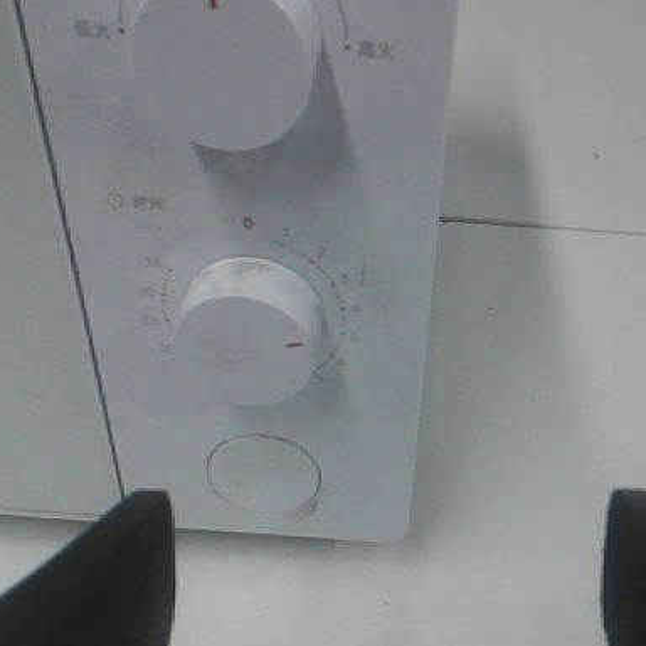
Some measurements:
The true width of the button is 0.035 m.
